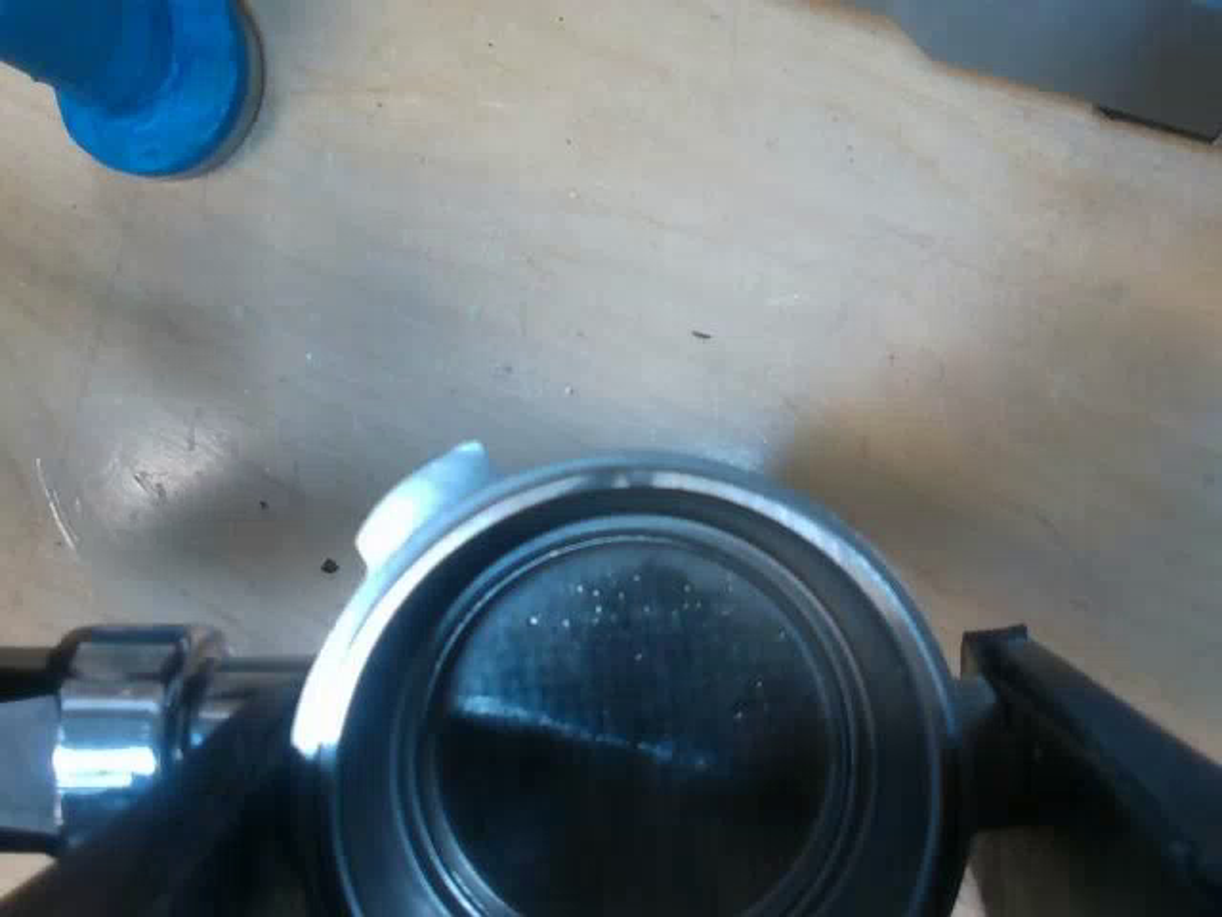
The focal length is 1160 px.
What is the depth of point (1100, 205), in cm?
24.0
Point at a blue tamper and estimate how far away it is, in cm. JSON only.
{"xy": [153, 77], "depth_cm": 26.4}
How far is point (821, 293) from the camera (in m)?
0.25
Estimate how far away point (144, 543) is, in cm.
29.3
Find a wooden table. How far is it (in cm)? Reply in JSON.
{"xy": [632, 249], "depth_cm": 26.3}
